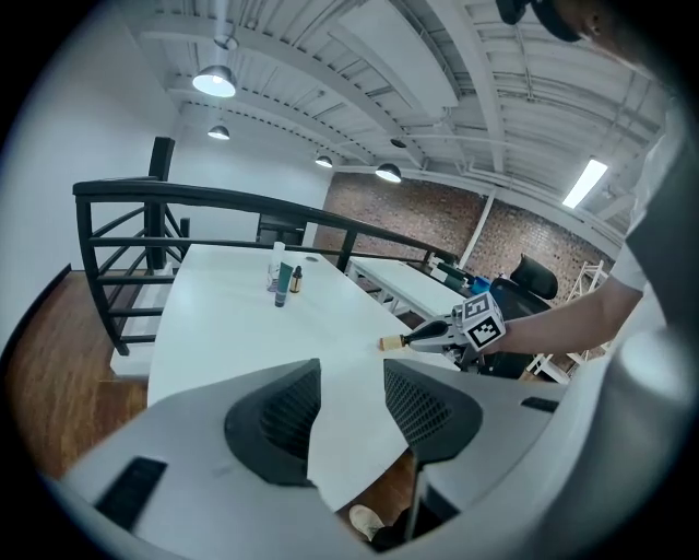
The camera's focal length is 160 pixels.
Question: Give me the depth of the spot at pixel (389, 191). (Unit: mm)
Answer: 4427 millimetres

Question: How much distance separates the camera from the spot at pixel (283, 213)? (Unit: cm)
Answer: 73.1 centimetres

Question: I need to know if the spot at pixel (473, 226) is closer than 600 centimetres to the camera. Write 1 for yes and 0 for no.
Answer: 1

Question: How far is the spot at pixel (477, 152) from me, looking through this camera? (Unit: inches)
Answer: 86.4 inches

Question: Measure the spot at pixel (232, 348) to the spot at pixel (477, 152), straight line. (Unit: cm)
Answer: 402.7 centimetres

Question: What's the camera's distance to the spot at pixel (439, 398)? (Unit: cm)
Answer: 6.2 centimetres

